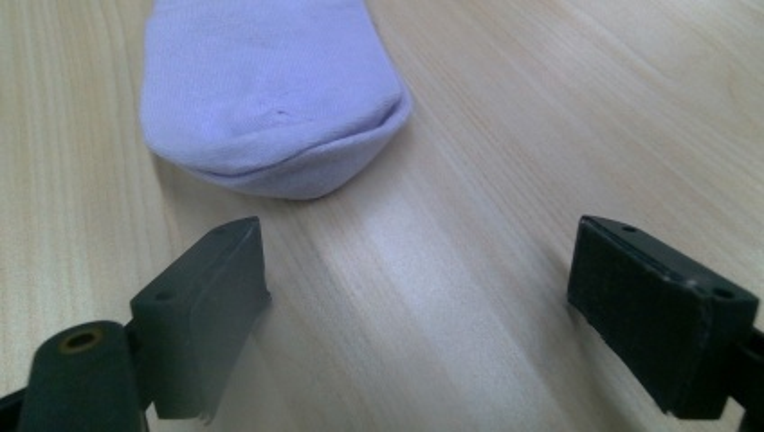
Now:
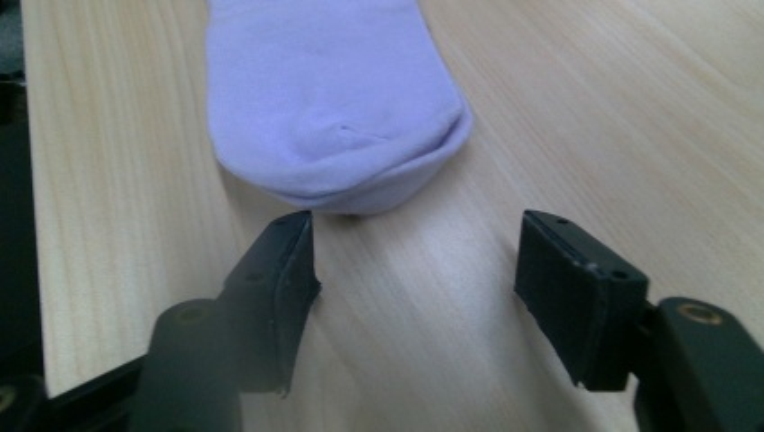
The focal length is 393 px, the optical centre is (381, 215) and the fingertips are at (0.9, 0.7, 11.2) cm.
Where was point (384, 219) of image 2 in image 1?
[324, 205]
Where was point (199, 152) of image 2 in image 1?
[134, 144]
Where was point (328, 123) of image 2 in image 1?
[266, 109]
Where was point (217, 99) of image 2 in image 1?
[154, 90]
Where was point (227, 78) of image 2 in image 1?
[166, 67]
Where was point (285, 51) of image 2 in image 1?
[228, 44]
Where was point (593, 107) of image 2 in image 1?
[535, 97]
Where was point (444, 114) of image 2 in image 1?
[380, 96]
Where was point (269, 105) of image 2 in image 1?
[208, 94]
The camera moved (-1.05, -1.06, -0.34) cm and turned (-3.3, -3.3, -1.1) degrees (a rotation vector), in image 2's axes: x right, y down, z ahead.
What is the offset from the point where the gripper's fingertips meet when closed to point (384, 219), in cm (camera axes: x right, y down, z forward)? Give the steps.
Same point in image 1: (324, 205)
Lens distortion: small
With the camera's turn undone = (324, 205) rotated by (3.3, 3.3, 1.1) degrees = (347, 182)
Shift in x = 347 - 384 = -37 px
Pixels from centre = 347 - 381 = -34 px
Depth = (focal length * move right - pixels from centre * move ahead) / shift = (393 * (-1.05) - (-34) * (-0.34)) / (-37) = (-412.65 - 11.56) / (-37) = -424.21 / (-37) = 11.5 cm
Right of the camera = (x - centre x) * depth / focal length = (384 - 381) * 11.5 / 393 = 0.1 cm
Down from the camera = (y - centre y) * depth / focal length = (219 - 215) * 11.5 / 393 = 0.1 cm
From the fingertips = (right, down, depth) - fingertips = (0.1, 0.1, 11.5) - (0.9, 0.7, 11.2) = (-0.8, -0.6, 0.3) cm
Would the fingertips close on that exact spot? yes
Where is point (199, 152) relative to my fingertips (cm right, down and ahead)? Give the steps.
Same point in image 1: (134, 144)
Lens distortion: small
With the camera's turn undone = (134, 144) rotated by (3.3, 3.3, 1.1) degrees = (163, 119)
Shift in x = 163 - 199 = -36 px
Pixels from centre = 163 - 381 = -218 px
Depth = (focal length * move right - pixels from centre * move ahead) / shift = (393 * (-1.05) - (-218) * (-0.34)) / (-36) = (-412.65 - 74.12) / (-36) = -486.77 / (-36) = 13.5 cm
Right of the camera = (x - centre x) * depth / focal length = (199 - 381) * 13.5 / 393 = -6.3 cm
Down from the camera = (y - centre y) * depth / focal length = (152 - 215) * 13.5 / 393 = -2.2 cm
From the fingertips = (right, down, depth) - fingertips = (-6.3, -2.2, 13.5) - (0.9, 0.7, 11.2) = (-7.2, -2.9, 2.3) cm
Would the fingertips close on that exact spot? no
